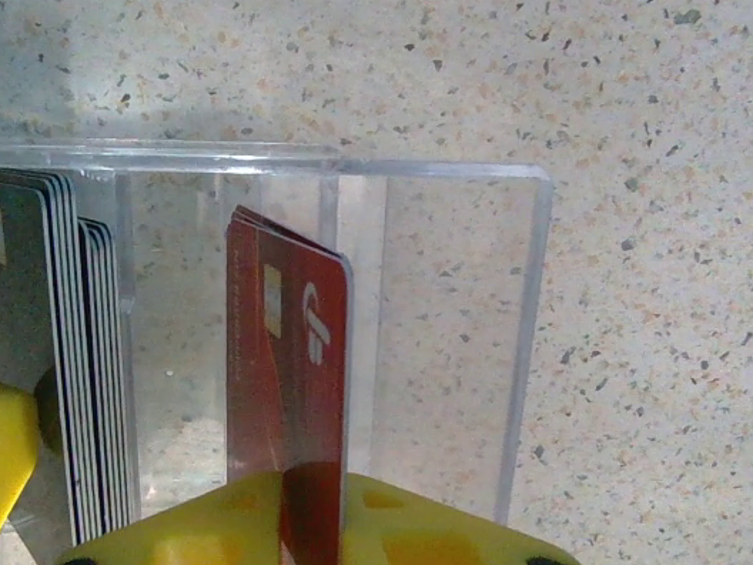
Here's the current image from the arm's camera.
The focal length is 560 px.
Estimate the gripper-frame move that brings the fingertips to the red credit card at (287,283). Reply in plain English.

0.003 metres left, 0.038 metres up and 0.005 metres forward in the gripper frame.

